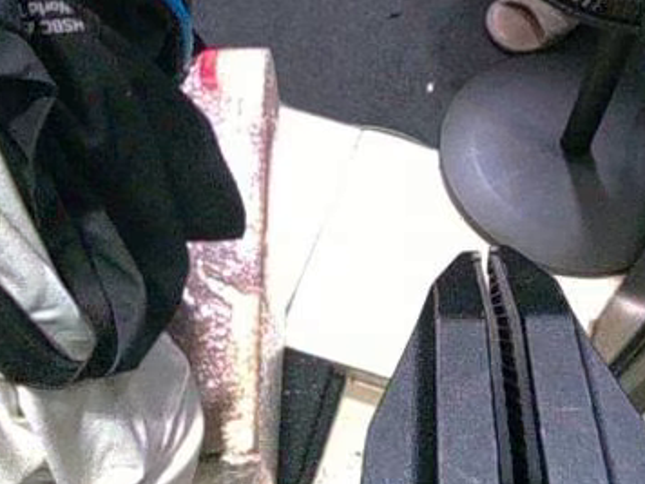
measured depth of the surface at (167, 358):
39cm
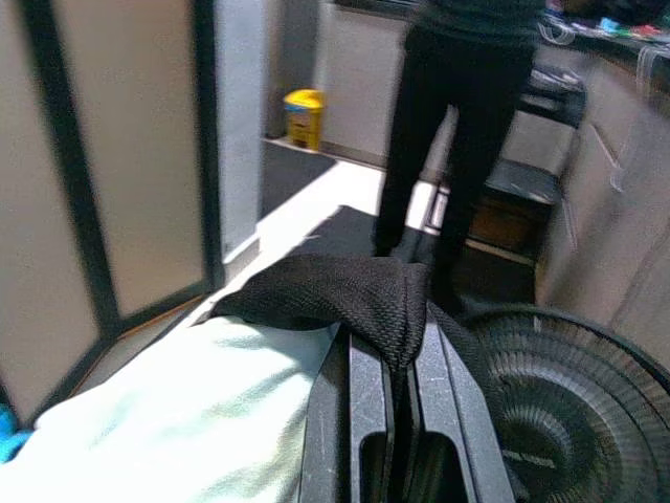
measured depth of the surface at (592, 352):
43cm
